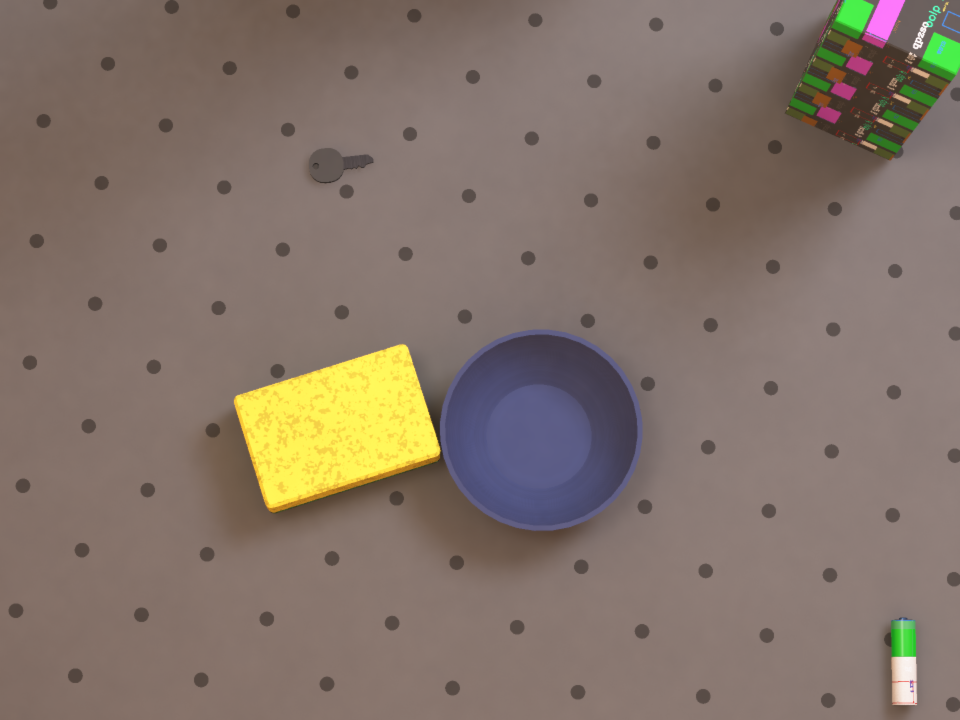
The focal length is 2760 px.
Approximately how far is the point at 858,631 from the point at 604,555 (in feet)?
0.514

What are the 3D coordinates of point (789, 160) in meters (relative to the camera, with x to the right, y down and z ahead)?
(0.188, -0.121, 1.677)

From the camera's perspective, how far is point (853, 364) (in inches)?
65.34

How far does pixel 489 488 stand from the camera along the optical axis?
1629 millimetres

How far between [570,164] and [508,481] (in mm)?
197

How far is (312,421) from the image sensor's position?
161.1 cm

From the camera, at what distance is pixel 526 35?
1.685 m

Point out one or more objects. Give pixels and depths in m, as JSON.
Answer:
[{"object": "key", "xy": [334, 164], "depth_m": 1.668}, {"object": "box", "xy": [879, 70], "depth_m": 1.520}]

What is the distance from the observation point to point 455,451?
162.1cm

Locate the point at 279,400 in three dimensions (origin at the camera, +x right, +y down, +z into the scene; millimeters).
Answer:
(-117, 24, 1612)

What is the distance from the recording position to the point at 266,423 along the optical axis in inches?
63.39

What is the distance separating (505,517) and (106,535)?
0.238 m

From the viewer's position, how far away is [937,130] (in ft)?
5.517

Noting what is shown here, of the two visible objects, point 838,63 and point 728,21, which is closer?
point 838,63

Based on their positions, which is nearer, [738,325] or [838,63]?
[838,63]

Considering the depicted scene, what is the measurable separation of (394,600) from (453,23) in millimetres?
353

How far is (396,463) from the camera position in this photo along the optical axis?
5.276ft
